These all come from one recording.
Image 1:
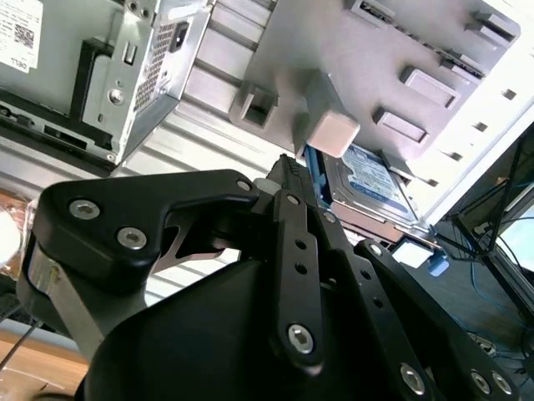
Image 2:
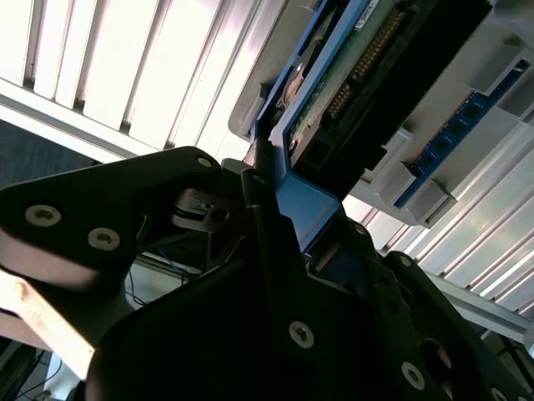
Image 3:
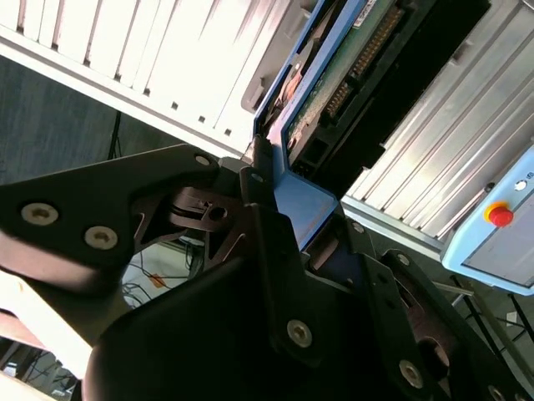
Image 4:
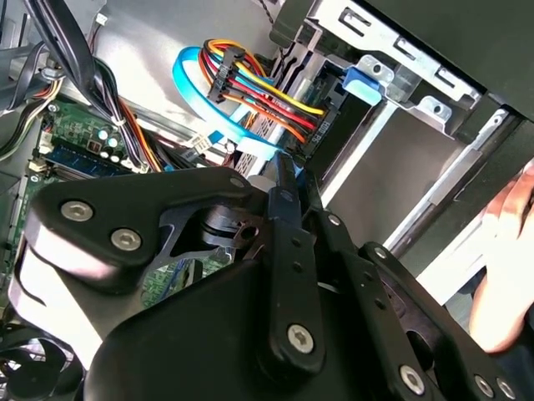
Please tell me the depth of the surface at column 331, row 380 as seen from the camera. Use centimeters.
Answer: 6.7 centimeters
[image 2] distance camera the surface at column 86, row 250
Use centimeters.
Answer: 6.5 centimeters
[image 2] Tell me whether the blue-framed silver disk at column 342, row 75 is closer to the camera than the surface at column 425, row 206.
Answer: yes
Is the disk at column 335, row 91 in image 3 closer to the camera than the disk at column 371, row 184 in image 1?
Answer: yes
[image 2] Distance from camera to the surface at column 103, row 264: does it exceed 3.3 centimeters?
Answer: yes
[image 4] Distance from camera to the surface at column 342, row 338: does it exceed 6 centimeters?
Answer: yes
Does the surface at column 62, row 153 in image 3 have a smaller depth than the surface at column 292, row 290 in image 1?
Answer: no
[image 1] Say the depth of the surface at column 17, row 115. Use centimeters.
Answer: 19.9 centimeters
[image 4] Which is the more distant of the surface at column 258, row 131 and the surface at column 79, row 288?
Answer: the surface at column 258, row 131
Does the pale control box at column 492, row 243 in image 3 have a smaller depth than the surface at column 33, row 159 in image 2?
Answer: yes
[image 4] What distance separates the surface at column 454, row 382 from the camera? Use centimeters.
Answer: 8.0 centimeters
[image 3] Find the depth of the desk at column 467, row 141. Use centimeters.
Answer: 47.5 centimeters
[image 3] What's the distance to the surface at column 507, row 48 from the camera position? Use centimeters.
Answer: 41.0 centimeters
